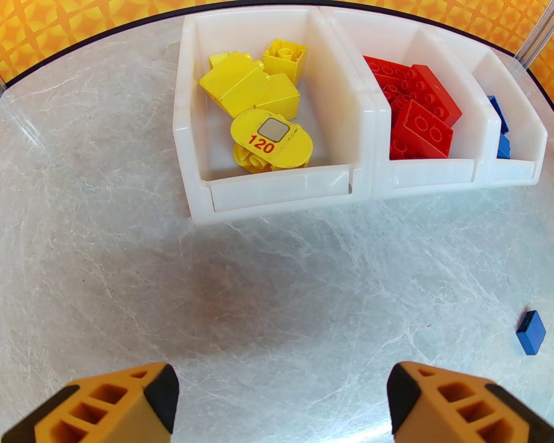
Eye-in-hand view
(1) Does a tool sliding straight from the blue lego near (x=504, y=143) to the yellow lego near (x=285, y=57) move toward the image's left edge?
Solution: yes
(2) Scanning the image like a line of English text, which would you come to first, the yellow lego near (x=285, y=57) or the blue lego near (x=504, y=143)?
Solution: the yellow lego
